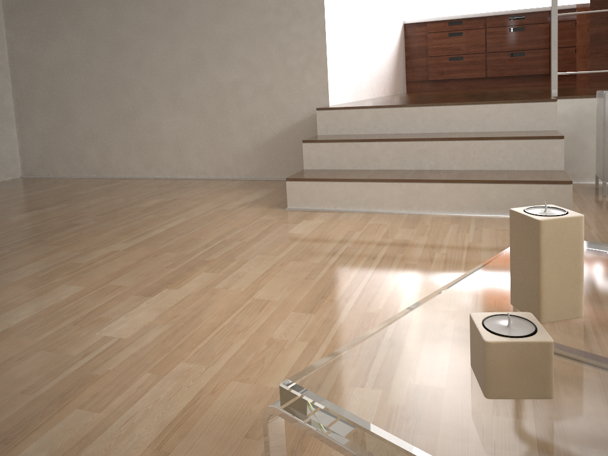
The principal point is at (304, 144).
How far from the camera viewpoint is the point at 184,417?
0.92 meters

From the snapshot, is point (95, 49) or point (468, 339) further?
point (95, 49)

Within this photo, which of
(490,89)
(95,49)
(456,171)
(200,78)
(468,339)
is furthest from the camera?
(490,89)

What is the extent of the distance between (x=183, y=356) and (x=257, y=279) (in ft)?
1.49

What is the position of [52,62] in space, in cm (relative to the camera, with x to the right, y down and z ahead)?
(-182, -60, 377)

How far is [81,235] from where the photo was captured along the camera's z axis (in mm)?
2183

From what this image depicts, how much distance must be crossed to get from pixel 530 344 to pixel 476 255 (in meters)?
1.23

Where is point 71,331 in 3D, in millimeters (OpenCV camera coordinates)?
(-574, 460, 1283)

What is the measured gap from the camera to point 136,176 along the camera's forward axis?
364 cm

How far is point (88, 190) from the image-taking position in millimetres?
3238

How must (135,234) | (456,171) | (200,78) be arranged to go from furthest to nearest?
(200,78) → (456,171) → (135,234)

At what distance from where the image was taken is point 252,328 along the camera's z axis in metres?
1.25

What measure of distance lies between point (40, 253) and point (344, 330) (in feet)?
4.33

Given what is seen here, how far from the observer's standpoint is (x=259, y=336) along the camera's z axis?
120 centimetres

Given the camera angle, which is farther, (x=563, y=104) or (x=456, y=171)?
(x=563, y=104)

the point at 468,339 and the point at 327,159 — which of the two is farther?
the point at 327,159

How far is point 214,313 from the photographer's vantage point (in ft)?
4.39

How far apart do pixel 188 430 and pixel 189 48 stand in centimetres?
279

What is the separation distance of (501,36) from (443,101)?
3.13m

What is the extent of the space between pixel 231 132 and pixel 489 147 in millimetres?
1641

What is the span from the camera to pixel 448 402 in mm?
513

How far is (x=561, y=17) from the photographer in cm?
526

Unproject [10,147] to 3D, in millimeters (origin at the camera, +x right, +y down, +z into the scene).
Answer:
(-2211, 21, 3915)
